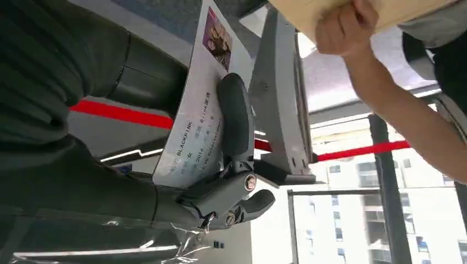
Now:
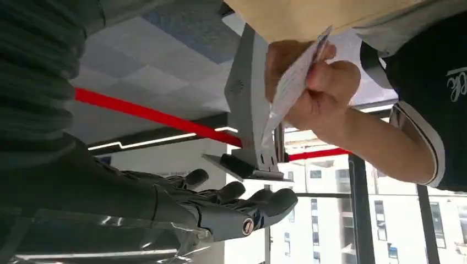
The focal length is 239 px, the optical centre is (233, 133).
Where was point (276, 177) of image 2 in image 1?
[309, 181]
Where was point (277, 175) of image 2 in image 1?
[310, 178]
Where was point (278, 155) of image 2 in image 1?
[307, 157]
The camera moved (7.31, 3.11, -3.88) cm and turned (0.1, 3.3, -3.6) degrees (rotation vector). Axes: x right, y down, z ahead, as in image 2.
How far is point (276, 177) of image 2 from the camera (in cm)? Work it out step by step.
In image 1: (309, 181)
Lens distortion: small
With the camera's turn undone = (309, 181) rotated by (-0.1, -3.3, 3.6) degrees = (291, 185)
Shift in x = 291 - 276 = 15 px
Pixels from centre = 291 - 233 = 58 px
Depth = (focal length * move right - pixels from centre * move ahead) / shift = (239 * 7.31 - 58 * (-3.88)) / 15 = (1747.09 - (-225.04)) / 15 = 1972.13 / 15 = 131.5 cm
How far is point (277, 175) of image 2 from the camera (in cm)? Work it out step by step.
In image 1: (310, 178)
Lens distortion: small
With the camera's turn undone = (310, 178) rotated by (-0.1, -3.3, 3.6) degrees = (292, 182)
Shift in x = 292 - 277 = 15 px
Pixels from centre = 292 - 233 = 59 px
Depth = (focal length * move right - pixels from centre * move ahead) / shift = (239 * 7.31 - 59 * (-3.88)) / 15 = (1747.09 - (-228.92)) / 15 = 1976.01 / 15 = 131.7 cm
